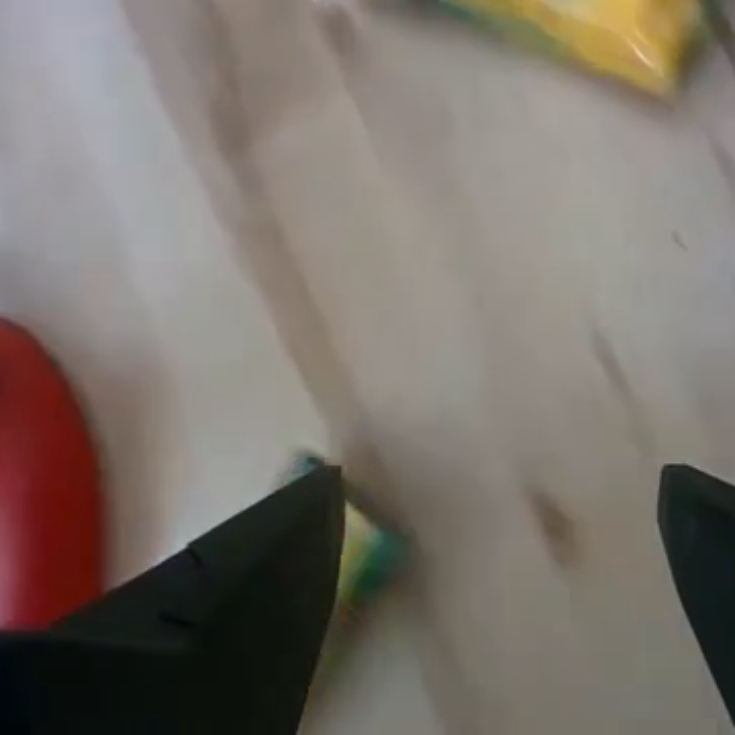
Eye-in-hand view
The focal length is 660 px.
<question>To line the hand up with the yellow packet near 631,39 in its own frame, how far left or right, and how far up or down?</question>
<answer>2.8 centimetres to the right and 7.4 centimetres up</answer>
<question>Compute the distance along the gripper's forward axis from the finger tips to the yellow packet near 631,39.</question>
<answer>5.5 centimetres</answer>
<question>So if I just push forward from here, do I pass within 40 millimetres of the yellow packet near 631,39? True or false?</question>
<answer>false</answer>
